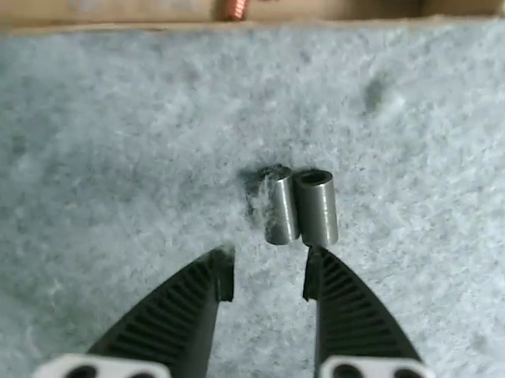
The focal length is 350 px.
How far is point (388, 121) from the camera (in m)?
0.16
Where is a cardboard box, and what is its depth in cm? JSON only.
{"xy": [24, 16], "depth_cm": 14.2}
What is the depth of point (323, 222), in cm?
16.3
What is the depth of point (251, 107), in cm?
15.6
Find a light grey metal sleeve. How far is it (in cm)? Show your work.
Location: (314, 190)
Endpoints: (297, 210), (335, 206)
Size in the image = √((335 - 297)² + (210 - 206)²) = 38 px
Actual size ≈ 1.8 cm
Depth = focal length · actual size / size in the image = 350 · 1.8 / 38 = 16.6 cm
